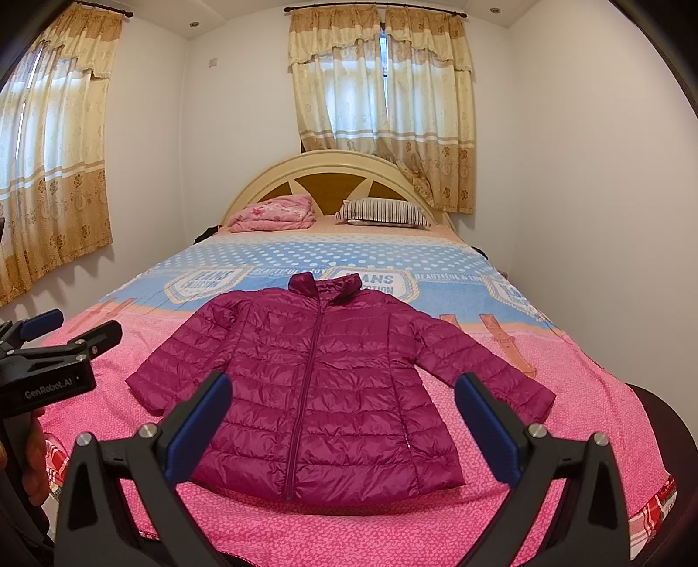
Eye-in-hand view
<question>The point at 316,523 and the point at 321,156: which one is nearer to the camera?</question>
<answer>the point at 316,523</answer>
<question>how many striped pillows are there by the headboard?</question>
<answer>there's one striped pillow.</answer>
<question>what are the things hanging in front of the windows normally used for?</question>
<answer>blocking light and giving privacy</answer>
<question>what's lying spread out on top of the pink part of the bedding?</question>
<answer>a purple puffer jacket</answer>
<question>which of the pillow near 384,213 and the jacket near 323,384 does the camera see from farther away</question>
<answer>the pillow</answer>
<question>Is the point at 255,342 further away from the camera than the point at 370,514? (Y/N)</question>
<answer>Y</answer>
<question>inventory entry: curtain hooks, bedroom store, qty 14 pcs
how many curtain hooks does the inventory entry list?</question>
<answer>it lists 14 pcs of curtain hooks.</answer>
